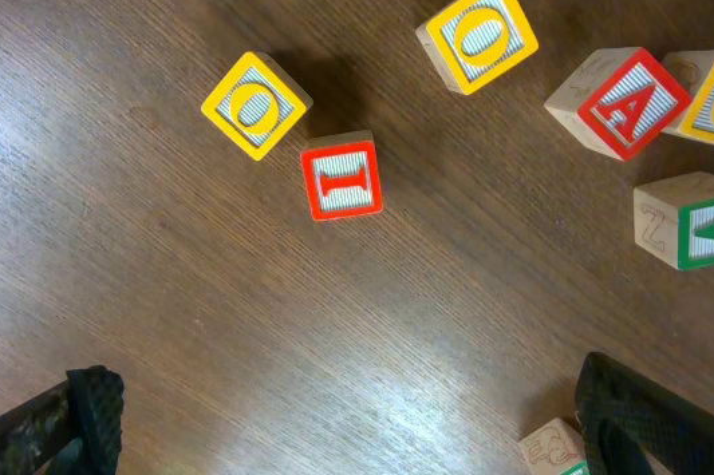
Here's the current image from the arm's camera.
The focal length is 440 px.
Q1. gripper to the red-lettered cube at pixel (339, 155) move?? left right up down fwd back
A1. right 2 mm / up 25 mm / forward 97 mm

